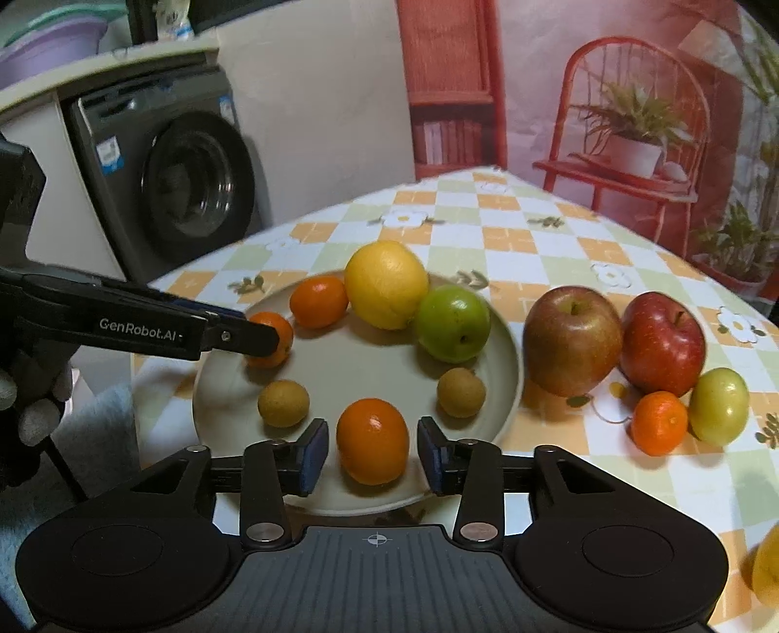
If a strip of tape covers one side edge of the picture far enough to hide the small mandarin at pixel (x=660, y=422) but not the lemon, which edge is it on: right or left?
Right

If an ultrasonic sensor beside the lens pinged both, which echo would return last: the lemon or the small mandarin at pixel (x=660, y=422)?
The lemon

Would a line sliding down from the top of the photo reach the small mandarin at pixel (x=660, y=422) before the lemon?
No

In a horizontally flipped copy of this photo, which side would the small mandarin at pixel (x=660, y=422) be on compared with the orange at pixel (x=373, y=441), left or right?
Left

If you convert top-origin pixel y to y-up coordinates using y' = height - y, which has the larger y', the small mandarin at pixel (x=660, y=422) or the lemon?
The lemon

